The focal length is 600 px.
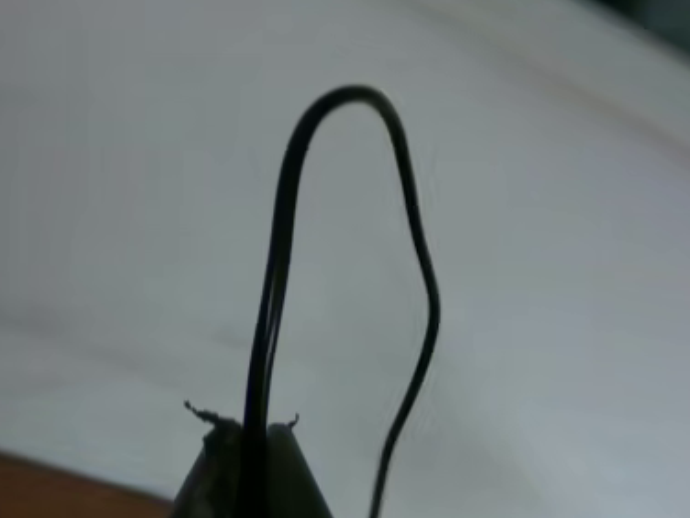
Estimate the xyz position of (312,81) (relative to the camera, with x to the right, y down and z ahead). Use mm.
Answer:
(-14, -75, 251)

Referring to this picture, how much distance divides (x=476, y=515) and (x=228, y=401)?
0.725 ft

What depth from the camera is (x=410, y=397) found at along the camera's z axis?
0.377 meters

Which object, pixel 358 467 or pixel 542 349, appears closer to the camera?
pixel 542 349

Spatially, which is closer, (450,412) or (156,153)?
(156,153)

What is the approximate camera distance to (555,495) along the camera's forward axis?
0.455 m

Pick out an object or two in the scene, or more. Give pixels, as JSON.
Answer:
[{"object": "separate black cable", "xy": [272, 296]}]

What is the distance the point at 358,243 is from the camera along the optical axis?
0.304 meters

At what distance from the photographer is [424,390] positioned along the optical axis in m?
0.375

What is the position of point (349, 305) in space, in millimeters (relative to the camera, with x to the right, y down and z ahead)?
(1, 25, 327)

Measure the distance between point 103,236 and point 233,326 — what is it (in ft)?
0.287

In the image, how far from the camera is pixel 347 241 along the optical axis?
30.3 cm

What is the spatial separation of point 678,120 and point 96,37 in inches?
10.05

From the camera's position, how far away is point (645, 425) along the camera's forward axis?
0.412 metres

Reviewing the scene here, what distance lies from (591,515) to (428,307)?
0.256m

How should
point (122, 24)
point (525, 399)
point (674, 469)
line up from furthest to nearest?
point (674, 469)
point (525, 399)
point (122, 24)

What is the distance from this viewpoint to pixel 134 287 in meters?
0.303

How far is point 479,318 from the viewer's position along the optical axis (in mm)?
342
